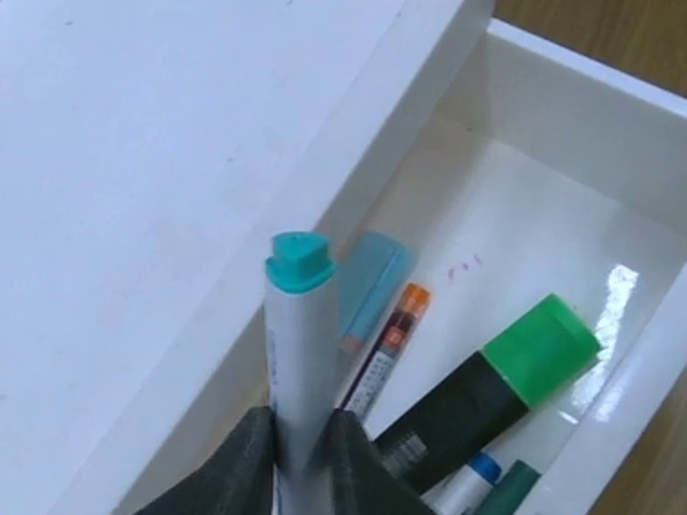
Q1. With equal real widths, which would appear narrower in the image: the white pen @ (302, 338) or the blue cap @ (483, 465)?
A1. the blue cap

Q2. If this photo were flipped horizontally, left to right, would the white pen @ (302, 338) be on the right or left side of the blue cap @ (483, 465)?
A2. right

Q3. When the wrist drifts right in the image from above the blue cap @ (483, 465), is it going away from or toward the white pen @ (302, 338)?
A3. away from

